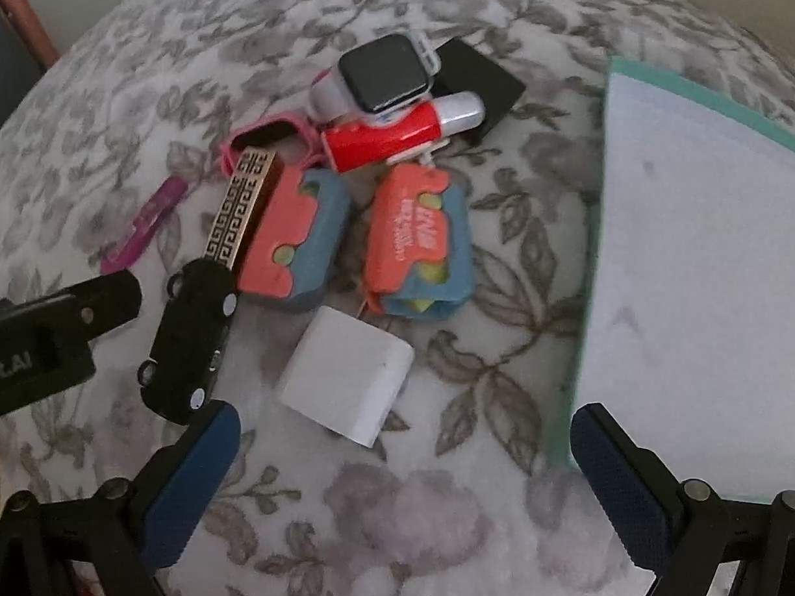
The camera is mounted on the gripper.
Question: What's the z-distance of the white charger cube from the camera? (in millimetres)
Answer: 141 millimetres.

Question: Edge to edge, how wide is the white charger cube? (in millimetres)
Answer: 41 millimetres.

